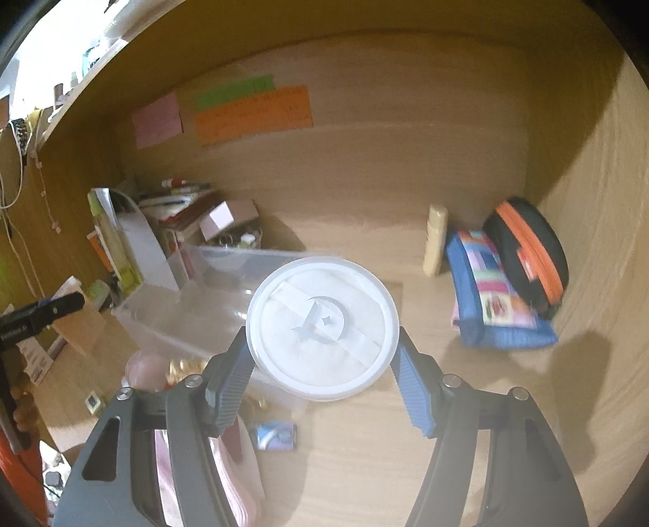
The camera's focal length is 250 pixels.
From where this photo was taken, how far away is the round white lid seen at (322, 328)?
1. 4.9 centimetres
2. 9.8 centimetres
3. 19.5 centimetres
2. 9.8 centimetres
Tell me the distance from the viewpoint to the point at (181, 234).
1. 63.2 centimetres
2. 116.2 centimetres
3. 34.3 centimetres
3. 34.3 centimetres
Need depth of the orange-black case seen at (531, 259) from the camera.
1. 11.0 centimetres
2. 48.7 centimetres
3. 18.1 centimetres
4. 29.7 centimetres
3. 18.1 centimetres
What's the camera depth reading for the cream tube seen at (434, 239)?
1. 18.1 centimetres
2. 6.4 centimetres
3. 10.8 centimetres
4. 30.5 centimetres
4. 30.5 centimetres
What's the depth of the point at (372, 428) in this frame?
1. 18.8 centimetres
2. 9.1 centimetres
1. 18.8 centimetres
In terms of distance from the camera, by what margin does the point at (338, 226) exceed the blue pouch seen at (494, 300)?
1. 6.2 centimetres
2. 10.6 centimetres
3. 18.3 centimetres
3. 18.3 centimetres
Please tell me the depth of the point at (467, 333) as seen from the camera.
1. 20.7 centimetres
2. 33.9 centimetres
1. 20.7 centimetres
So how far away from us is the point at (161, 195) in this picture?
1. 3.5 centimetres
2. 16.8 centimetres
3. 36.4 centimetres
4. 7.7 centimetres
3. 36.4 centimetres
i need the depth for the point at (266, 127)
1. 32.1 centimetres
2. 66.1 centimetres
1. 32.1 centimetres
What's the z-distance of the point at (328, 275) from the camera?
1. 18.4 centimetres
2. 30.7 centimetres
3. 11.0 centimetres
3. 11.0 centimetres
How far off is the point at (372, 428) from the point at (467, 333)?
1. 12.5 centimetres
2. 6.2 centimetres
1. 12.5 centimetres
